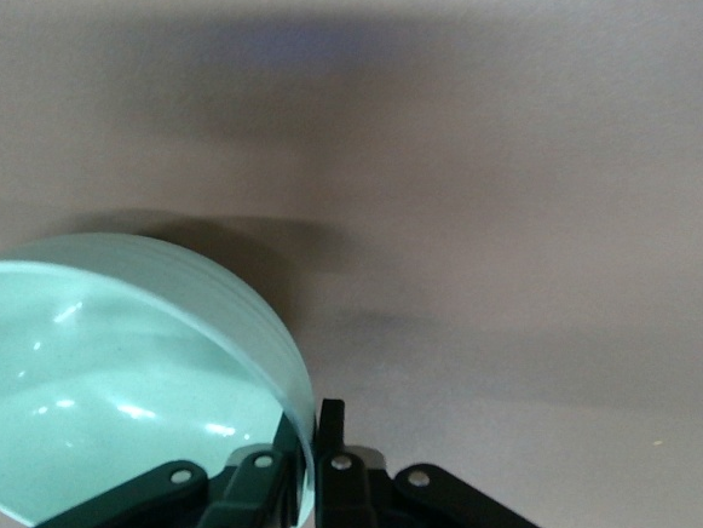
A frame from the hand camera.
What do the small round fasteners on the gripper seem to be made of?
Metal

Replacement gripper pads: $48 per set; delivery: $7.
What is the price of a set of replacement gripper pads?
$48

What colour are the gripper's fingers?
The gripper's fingers are black.

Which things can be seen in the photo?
A bowl and a gripper are in view against a plain surface.

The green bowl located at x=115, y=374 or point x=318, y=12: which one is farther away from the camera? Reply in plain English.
The green bowl located at x=115, y=374 lies farther out.

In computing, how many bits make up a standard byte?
Eight bits

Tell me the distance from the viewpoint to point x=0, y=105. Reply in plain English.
Roughly 149 millimetres from the viewpoint.

